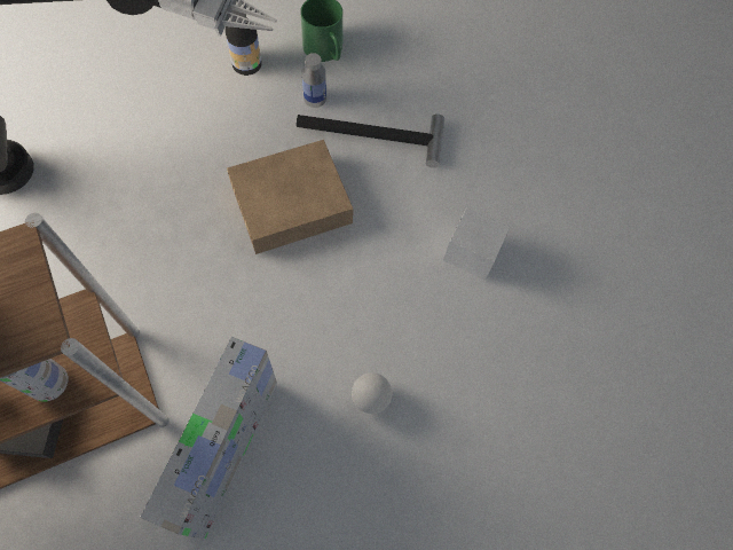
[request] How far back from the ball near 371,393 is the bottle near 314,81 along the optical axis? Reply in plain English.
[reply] by 0.7 ft
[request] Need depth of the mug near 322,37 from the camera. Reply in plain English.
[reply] The depth is 4.4 ft.
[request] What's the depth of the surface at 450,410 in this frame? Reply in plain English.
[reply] It's about 3.7 ft away.
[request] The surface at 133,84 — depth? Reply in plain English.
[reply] I'd say 4.4 ft.
